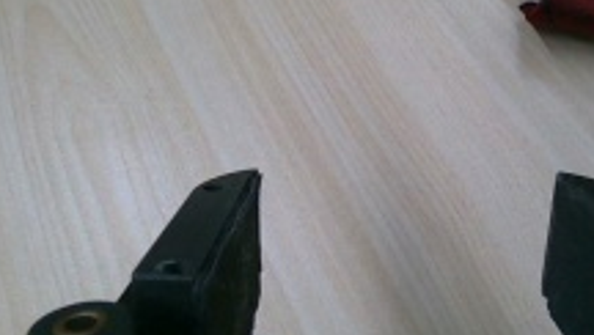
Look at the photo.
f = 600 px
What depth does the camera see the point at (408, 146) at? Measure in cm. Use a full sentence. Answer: The point at (408, 146) lies at roughly 17.4 cm from the camera.
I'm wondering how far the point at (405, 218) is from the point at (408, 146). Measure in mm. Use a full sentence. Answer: Going straight from the point at (408, 146) to the point at (405, 218) covers 22 mm.
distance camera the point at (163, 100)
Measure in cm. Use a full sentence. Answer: In camera coordinates, the point at (163, 100) has a depth of 19.9 cm.
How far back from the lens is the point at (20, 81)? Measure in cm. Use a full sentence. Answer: Measured from the camera, the point at (20, 81) is 21.6 cm away.
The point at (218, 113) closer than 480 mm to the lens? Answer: Yep
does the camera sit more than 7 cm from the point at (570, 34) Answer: Yep
